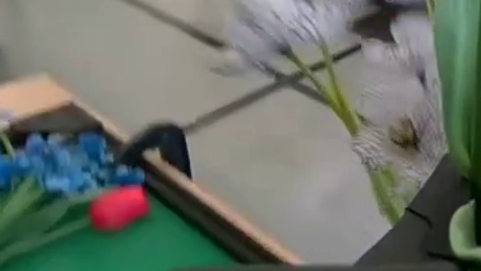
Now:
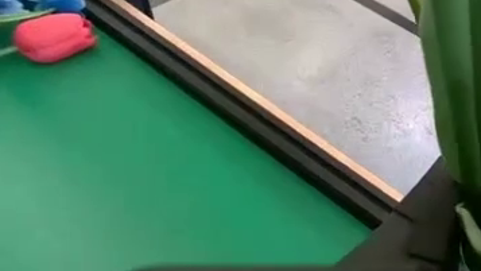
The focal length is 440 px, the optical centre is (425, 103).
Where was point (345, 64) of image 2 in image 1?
[354, 186]
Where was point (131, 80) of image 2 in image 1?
[177, 241]
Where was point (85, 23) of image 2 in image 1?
[143, 194]
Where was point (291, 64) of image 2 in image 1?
[302, 189]
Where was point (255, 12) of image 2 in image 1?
[269, 141]
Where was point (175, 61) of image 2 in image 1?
[214, 222]
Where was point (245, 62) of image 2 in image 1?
[259, 190]
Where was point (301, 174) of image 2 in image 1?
out of view
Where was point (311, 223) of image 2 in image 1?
out of view
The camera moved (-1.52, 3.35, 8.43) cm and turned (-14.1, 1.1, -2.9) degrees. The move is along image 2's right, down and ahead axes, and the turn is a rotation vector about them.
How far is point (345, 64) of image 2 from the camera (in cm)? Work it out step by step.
Match in image 1: (354, 186)
Lens distortion: small
Corrected for the turn = (354, 186) rotated by (14.1, -1.1, 2.9) degrees = (345, 73)
Disparity in y = 73 - 64 = 9 px, too small to triangulate
Depth by eye ~ 171.9 cm
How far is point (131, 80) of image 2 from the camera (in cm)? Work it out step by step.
Match in image 1: (177, 241)
Lens distortion: small
Corrected for the turn = (177, 241) rotated by (14.1, -1.1, 2.9) degrees = (173, 117)
Disparity in x = 173 - 131 = 42 px
Pixels from centre = 173 - 425 = -252 px
Depth = (focal length * move right - pixels from centre * move ahead) / disparity = (440 * (-1.52) - (-252) * 8.43) / 42 = (-668.8 - (-2124.36)) / 42 = 1455.56 / 42 = 34.7 cm
